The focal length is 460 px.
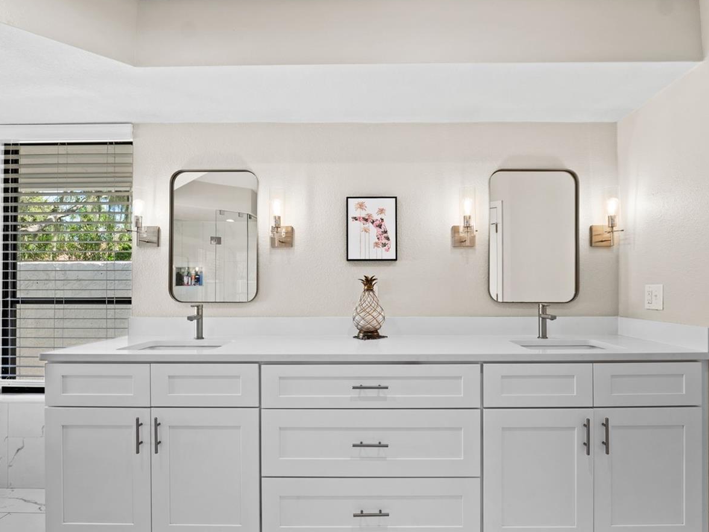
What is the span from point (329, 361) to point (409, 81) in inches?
50.2

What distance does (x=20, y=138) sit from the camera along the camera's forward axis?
2.72 meters

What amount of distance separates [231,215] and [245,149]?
0.38 m

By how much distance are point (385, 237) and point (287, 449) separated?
120 centimetres

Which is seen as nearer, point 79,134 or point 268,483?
point 268,483

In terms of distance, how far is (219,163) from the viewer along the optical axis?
2.64 metres

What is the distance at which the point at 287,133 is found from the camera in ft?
8.55

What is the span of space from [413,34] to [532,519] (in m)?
2.07

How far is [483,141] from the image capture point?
2552 mm

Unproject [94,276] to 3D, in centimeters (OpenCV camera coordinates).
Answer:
(-150, 7, 274)

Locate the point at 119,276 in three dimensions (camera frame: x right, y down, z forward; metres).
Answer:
(-1.35, 0.06, 2.72)

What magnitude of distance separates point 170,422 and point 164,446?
0.10 meters

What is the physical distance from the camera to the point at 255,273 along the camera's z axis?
102 inches

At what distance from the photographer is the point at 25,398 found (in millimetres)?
2695

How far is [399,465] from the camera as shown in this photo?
6.23ft

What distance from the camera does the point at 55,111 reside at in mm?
2508

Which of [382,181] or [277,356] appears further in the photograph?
[382,181]

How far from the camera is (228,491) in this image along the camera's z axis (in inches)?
76.0

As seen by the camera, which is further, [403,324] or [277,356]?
[403,324]

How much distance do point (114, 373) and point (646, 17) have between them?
268 cm

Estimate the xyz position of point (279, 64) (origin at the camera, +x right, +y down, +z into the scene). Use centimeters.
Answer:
(-31, -84, 196)
